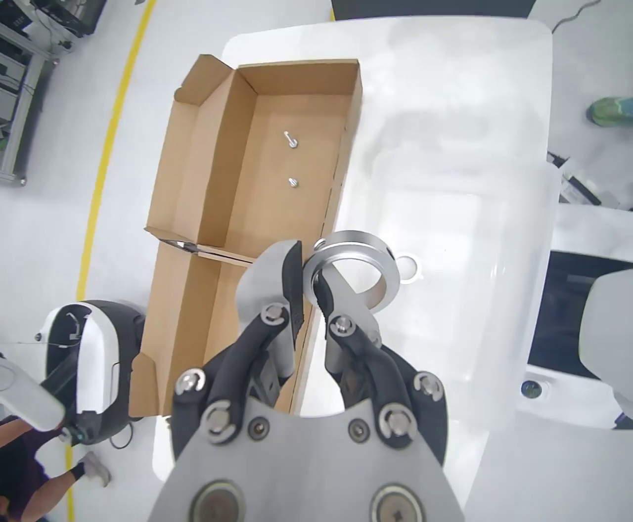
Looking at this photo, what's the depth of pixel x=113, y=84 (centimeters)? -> 161.3 centimetres
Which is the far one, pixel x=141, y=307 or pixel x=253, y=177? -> pixel x=141, y=307
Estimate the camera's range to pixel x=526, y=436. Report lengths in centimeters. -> 80.1 centimetres
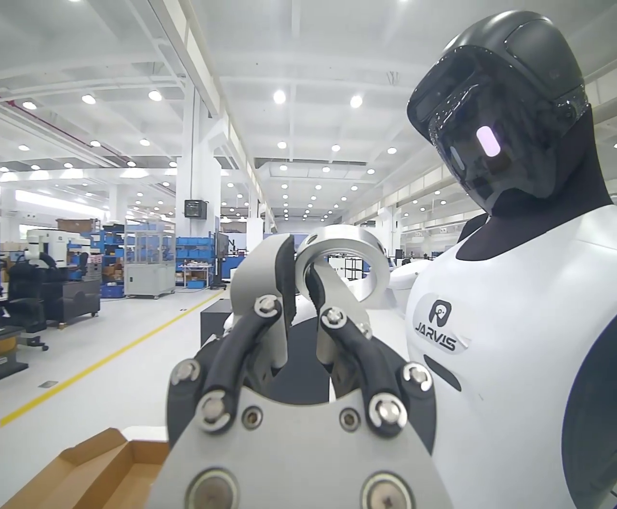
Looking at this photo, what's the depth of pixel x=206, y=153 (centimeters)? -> 601.4 centimetres
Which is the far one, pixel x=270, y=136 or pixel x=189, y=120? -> pixel x=270, y=136
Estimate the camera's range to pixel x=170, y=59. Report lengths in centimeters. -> 420.5 centimetres
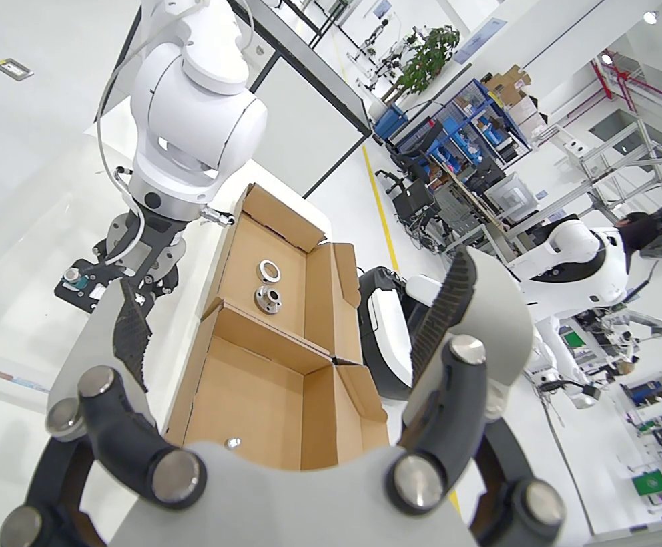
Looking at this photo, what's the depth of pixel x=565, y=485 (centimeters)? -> 326.4 centimetres
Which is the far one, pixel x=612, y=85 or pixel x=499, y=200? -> pixel x=612, y=85
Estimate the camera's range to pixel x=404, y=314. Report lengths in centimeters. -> 189.2 centimetres
